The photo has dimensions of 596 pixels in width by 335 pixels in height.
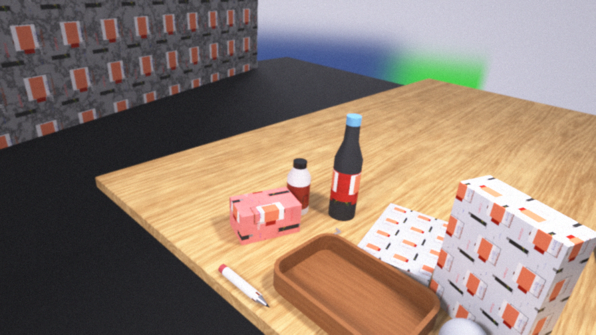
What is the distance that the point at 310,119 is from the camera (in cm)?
141.9

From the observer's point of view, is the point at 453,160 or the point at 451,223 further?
the point at 453,160

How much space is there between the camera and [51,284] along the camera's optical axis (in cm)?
168.7

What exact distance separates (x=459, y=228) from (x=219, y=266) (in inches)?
16.06

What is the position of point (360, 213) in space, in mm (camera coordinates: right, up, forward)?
(143, -104, 872)

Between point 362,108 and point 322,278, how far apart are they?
1.045 meters

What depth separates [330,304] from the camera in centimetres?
61.7

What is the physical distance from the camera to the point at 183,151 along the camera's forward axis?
43.51 inches

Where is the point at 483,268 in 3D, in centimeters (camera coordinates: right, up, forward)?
(26.2, -14.2, 54.0)

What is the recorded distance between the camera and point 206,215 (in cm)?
82.5

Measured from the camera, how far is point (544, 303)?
1.547 feet

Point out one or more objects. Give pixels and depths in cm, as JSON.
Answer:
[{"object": "box", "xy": [265, 215], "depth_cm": 73.4}, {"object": "book", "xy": [406, 242], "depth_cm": 74.9}, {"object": "bottle", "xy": [346, 172], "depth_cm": 78.5}, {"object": "marker", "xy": [242, 285], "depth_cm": 62.8}]

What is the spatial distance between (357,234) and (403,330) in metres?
0.246

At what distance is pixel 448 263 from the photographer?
600 mm

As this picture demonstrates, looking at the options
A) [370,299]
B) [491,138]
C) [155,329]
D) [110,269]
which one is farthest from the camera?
[110,269]

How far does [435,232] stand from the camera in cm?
78.5

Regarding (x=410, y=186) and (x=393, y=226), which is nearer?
(x=393, y=226)

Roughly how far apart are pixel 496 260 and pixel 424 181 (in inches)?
20.58
